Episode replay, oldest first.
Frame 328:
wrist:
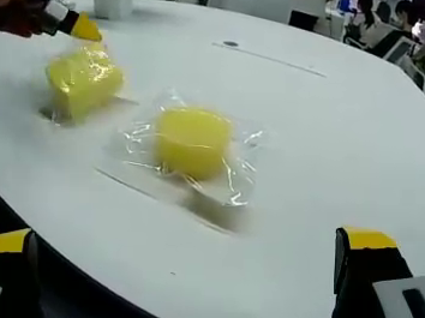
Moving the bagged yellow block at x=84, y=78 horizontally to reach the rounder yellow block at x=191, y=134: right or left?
right
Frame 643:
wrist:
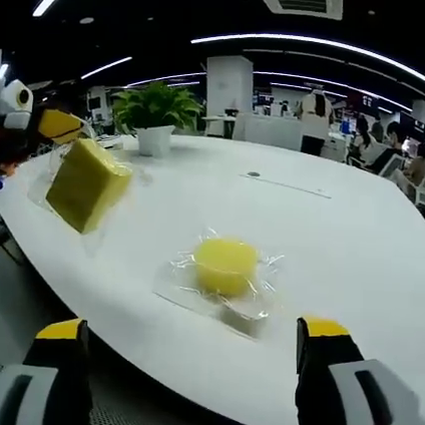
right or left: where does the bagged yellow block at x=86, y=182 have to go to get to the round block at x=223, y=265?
right
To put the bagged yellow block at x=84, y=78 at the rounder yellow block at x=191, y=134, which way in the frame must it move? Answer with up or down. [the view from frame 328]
down
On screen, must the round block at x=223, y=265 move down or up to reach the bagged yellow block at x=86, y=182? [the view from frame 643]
up
